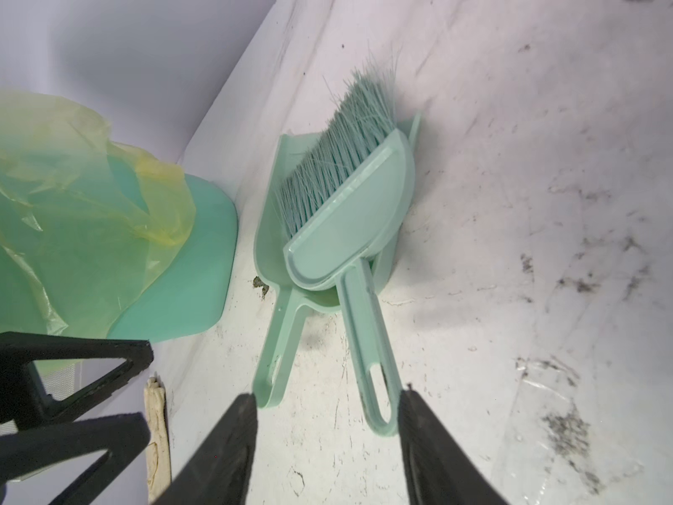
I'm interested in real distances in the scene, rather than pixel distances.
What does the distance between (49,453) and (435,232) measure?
0.647 feet

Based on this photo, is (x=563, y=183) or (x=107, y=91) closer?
(x=563, y=183)

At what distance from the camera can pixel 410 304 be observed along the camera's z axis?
17.9cm

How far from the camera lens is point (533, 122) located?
13.6cm

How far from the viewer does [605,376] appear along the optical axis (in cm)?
11.9

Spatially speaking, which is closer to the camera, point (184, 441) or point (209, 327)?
point (209, 327)

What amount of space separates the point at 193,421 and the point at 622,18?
1.843 feet

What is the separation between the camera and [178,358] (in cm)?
48.7

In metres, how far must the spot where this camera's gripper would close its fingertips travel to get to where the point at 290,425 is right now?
0.196

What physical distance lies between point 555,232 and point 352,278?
0.097 m

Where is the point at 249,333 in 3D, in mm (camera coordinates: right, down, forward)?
(-98, 85, 316)

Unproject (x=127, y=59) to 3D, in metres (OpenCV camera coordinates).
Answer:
(-0.279, -0.241, 0.358)

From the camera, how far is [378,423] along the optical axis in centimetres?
12.8

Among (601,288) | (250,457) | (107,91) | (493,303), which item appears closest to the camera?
(250,457)

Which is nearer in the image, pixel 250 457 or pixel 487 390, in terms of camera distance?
pixel 250 457

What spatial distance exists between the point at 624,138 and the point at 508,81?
0.180 ft

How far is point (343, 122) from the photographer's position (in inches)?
7.99

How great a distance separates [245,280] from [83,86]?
36.3 centimetres

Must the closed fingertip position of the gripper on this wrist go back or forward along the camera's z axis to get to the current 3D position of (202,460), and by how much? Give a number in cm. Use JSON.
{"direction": "back", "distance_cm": 2.9}

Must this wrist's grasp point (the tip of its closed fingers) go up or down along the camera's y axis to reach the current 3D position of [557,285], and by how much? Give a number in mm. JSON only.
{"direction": "up", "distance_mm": 34}

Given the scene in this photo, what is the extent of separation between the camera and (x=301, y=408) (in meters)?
0.249

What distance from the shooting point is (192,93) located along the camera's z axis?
0.424 metres

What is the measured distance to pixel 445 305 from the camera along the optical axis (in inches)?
6.44

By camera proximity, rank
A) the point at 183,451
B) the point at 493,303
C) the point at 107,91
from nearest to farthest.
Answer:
the point at 493,303 < the point at 107,91 < the point at 183,451

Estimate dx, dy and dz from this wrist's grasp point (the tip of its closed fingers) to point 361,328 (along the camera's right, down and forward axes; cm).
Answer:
(1.8, -1.1, 5.5)

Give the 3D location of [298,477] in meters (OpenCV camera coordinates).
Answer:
(-0.034, 0.182, 0.250)

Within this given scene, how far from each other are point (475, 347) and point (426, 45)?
0.168m
